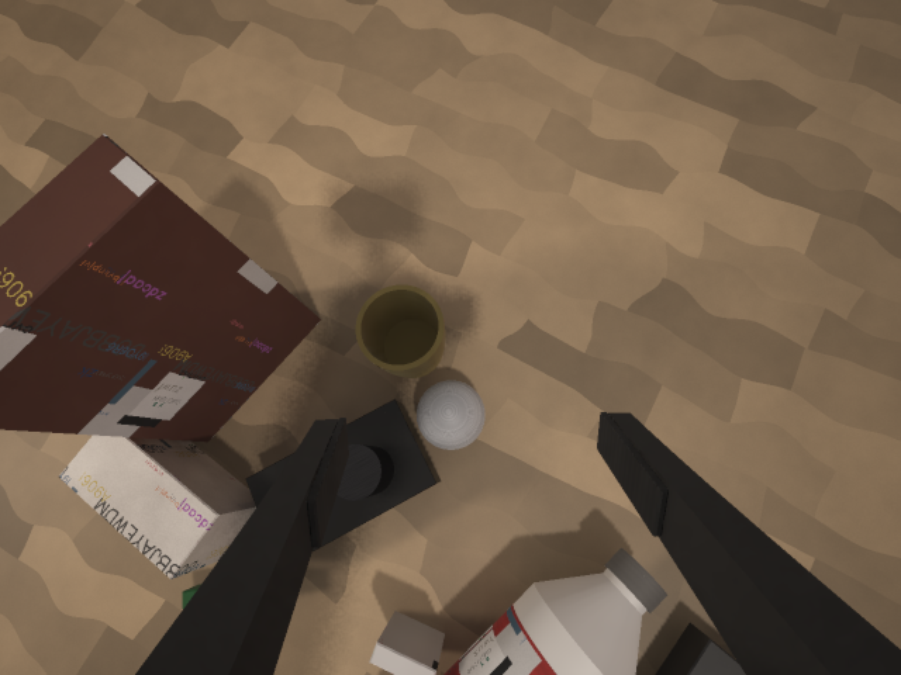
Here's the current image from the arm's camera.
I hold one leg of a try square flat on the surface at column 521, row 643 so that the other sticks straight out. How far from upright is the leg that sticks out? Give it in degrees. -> 48 deg
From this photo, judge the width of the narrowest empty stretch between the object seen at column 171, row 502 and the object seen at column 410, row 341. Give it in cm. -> 11.4 centimetres
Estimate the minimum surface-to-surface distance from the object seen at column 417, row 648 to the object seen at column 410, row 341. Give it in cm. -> 13.8 centimetres
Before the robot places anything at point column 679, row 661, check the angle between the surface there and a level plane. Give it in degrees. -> 90 deg
